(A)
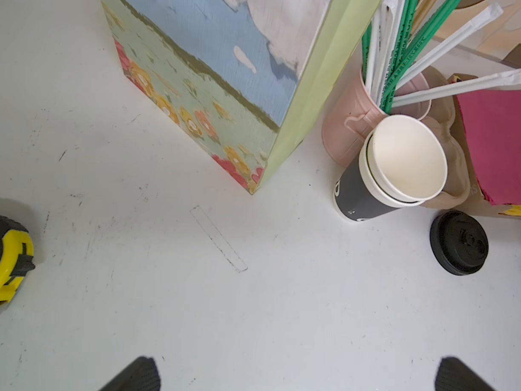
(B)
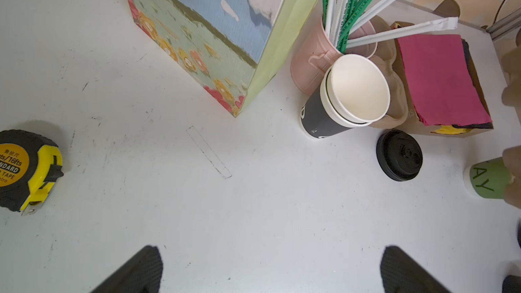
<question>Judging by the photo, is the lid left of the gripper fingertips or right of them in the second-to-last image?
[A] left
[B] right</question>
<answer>[B] right</answer>
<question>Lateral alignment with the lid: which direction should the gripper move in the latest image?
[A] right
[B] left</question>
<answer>[A] right</answer>
